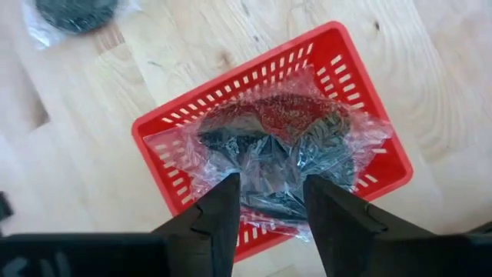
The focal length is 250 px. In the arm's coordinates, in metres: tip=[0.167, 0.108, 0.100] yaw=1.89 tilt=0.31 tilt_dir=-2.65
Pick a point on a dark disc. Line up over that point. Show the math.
Dark disc: pixel (75, 16)
Where the gripper would land: (269, 171)
Error right in the picture ≈ -0.166 m
Error up in the picture ≈ 0.122 m
Picture right, in the arm's axes = (cos(yaw), sin(yaw)) = (cos(1.89), sin(1.89)) = (-0.314, 0.949)
Picture up, in the arm's axes = (-sin(yaw), cos(yaw)) = (-0.949, -0.314)
Move = error right × picture right + error up × picture up = -0.166 × (-0.314, 0.949) + 0.122 × (-0.949, -0.314) = (-0.064, -0.196) m
Target = tip + move = (0.167, 0.108) + (-0.064, -0.196) = (0.103, -0.088) m
Length of the move = √((-0.064)² + (-0.196)²) = 0.206 m
Lined up to begin with (within 0.02 m)? 0.206 ≥ 0.02, so no
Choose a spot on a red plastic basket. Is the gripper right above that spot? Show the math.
Red plastic basket: pixel (324, 48)
Where the gripper would land: (269, 171)
Error right in the picture ≈ 0.039 m
Error up in the picture ≈ 0.080 m
Picture right, in the arm's axes = (cos(yaw), sin(yaw)) = (cos(1.89), sin(1.89)) = (-0.314, 0.949)
Picture up, in the arm's axes = (-sin(yaw), cos(yaw)) = (-0.949, -0.314)
Move = error right × picture right + error up × picture up = 0.039 × (-0.314, 0.949) + 0.080 × (-0.949, -0.314) = (-0.088, 0.012) m
Target = tip + move = (0.167, 0.108) + (-0.088, 0.012) = (0.079, 0.120) m
Length of the move = √((-0.088)² + 0.012²) = 0.089 m
Lined up (within 0.02 m)? 0.089 ≥ 0.02, so no
